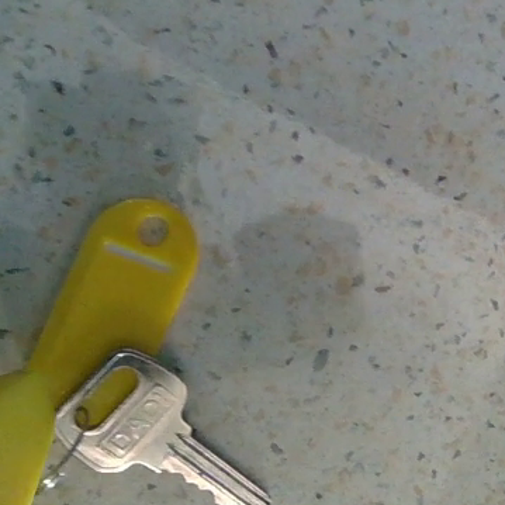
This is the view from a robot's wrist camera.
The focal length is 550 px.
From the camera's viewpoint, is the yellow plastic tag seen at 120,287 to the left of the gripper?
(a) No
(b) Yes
b
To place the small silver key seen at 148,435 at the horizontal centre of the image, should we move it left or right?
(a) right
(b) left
a
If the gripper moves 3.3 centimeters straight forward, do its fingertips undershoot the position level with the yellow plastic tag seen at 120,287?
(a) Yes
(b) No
b
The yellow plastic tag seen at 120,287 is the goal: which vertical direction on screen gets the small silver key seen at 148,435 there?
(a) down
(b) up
b
